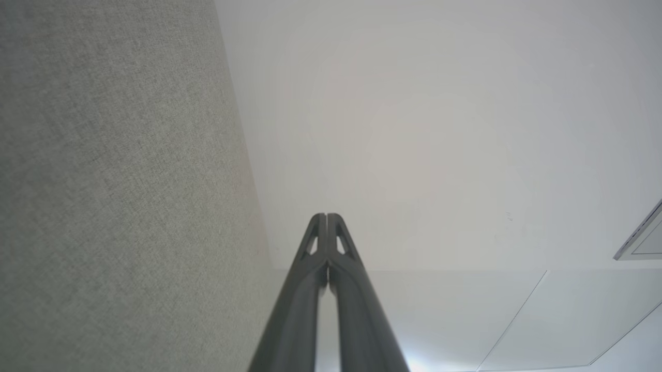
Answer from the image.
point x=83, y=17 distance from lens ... 0.131 metres
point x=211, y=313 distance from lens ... 0.265 metres
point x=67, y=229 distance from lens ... 0.124 metres
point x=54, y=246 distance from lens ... 0.118 metres
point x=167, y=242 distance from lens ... 0.200 metres
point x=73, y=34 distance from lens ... 0.126 metres
